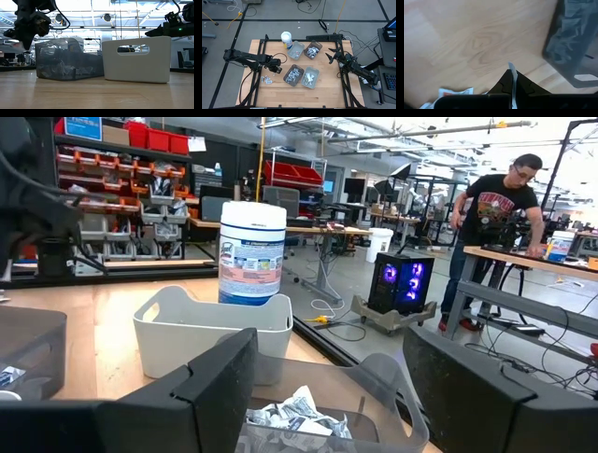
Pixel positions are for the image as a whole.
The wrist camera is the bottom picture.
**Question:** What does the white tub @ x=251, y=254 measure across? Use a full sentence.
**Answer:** The span of the white tub @ x=251, y=254 from edge to edge is 4.3 inches.

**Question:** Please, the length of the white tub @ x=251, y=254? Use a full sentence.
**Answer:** Along its longest axis, the white tub @ x=251, y=254 measures 6.7 inches.

